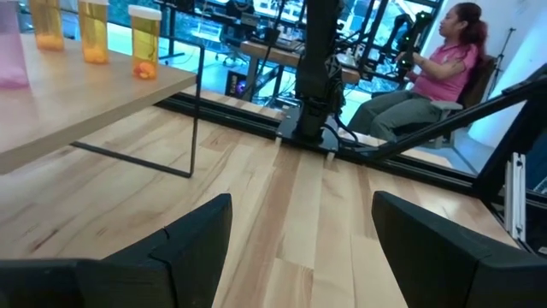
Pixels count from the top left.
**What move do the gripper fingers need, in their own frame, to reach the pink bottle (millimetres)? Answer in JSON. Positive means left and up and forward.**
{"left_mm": 186, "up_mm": 42, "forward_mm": 93}

